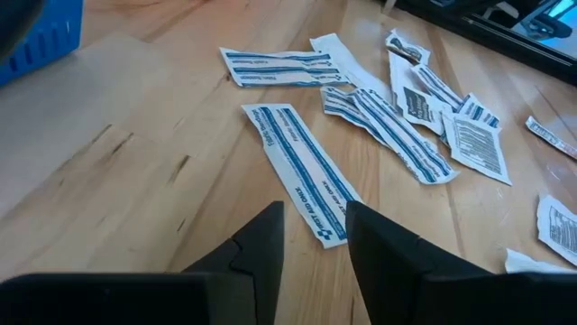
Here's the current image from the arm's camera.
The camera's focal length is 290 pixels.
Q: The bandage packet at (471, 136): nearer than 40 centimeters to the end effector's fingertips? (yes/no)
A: Yes.
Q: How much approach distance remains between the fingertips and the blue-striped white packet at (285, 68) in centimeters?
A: ~11.9 centimeters.
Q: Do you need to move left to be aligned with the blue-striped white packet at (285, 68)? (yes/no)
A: Yes.
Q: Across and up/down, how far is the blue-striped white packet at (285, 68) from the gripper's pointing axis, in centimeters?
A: Left 1.4 centimeters; up 4.9 centimeters.
